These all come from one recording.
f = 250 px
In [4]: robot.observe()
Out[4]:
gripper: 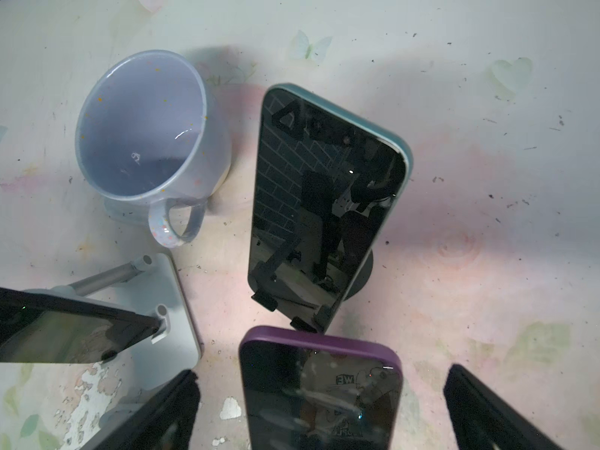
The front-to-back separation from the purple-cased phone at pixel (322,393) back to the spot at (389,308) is 10 centimeters.
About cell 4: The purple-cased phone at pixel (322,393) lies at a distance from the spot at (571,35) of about 34 centimeters.
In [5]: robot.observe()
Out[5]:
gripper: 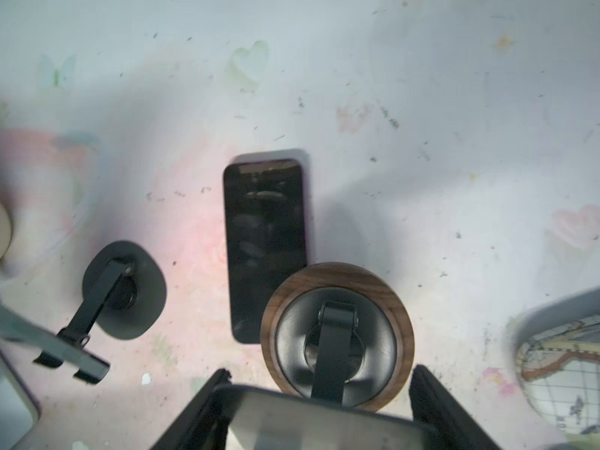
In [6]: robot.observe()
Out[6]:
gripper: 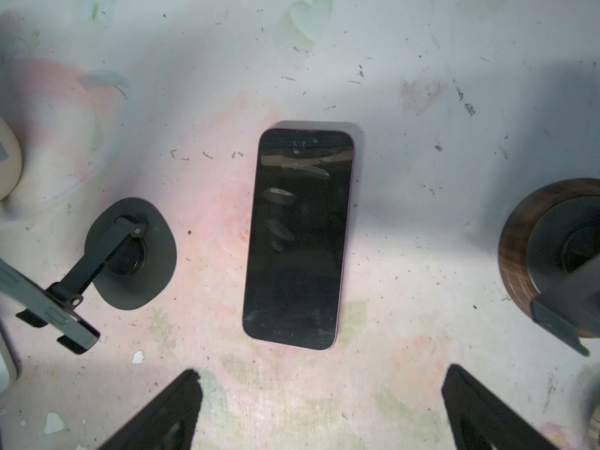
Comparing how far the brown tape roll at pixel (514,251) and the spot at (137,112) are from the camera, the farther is the spot at (137,112).
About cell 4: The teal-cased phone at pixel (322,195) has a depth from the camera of 12 centimeters.
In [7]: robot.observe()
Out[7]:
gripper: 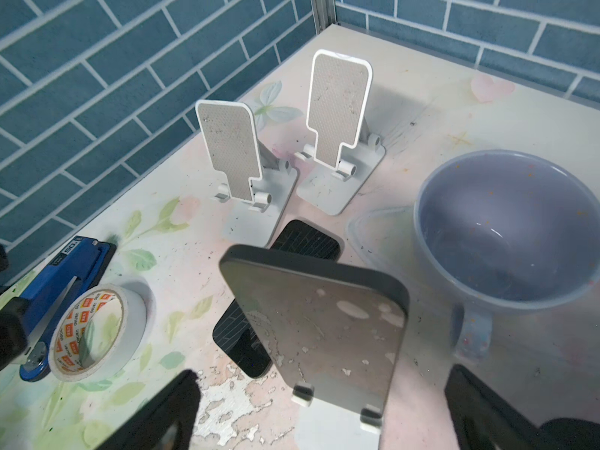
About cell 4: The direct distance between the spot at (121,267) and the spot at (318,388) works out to 22 centimeters.
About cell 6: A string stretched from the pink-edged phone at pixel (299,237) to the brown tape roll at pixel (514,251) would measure 14 centimeters.
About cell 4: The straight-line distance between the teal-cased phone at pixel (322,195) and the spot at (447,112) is 18 centimeters.
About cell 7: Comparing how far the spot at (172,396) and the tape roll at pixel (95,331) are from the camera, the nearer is the spot at (172,396).
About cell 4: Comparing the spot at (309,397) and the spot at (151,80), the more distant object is the spot at (151,80).
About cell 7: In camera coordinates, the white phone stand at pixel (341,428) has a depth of 20 centimeters.
